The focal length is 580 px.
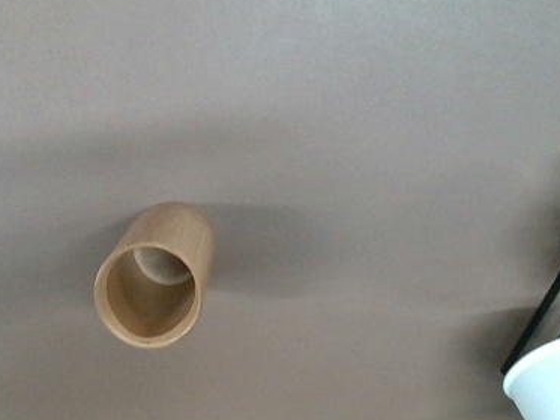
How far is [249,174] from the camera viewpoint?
0.514 m

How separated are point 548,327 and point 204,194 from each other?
0.338 m

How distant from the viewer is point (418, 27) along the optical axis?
490 mm

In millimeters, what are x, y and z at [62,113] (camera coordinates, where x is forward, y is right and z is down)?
(493, -190, -85)

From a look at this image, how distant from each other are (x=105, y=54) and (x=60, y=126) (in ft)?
0.244

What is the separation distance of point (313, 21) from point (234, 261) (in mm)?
217

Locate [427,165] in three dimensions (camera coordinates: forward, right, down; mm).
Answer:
(519, 124, -37)

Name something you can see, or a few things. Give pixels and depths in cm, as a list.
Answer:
- rack (557, 285): 54.4 cm

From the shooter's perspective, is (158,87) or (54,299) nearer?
(158,87)

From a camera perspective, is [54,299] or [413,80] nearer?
[413,80]

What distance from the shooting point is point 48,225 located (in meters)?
0.518

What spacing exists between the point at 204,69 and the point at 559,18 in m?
0.283

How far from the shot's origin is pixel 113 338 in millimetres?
549

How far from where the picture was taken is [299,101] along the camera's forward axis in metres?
0.501

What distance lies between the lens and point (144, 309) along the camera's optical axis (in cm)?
46.6

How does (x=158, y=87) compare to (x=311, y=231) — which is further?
(x=311, y=231)

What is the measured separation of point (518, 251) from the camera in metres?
0.543

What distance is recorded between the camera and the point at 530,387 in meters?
0.461
